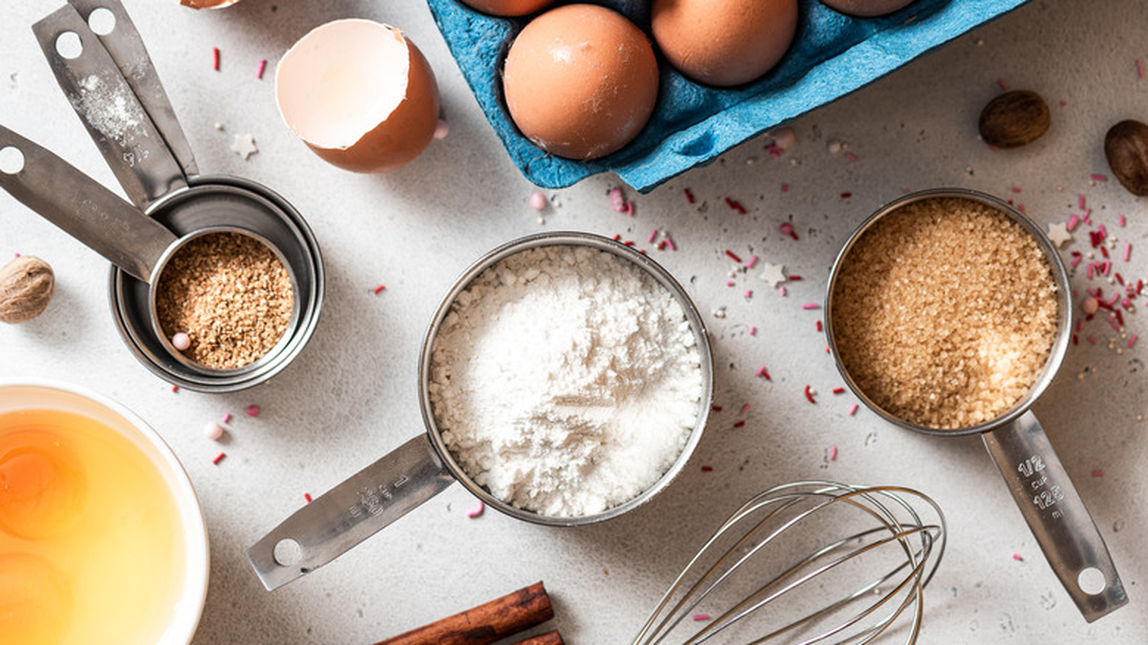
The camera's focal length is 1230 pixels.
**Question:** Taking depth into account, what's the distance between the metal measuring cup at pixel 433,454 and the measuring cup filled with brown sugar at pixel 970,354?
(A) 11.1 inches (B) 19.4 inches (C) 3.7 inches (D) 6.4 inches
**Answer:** D

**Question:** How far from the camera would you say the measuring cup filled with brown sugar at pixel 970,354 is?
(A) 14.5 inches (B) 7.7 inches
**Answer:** A

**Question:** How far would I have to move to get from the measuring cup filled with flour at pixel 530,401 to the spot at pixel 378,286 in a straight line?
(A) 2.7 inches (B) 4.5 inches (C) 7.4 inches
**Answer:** A

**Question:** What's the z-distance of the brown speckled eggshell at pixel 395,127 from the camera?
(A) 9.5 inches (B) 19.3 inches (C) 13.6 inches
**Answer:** C

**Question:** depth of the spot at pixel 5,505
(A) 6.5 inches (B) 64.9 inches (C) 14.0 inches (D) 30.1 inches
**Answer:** C

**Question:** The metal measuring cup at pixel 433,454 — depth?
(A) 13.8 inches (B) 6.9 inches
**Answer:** A

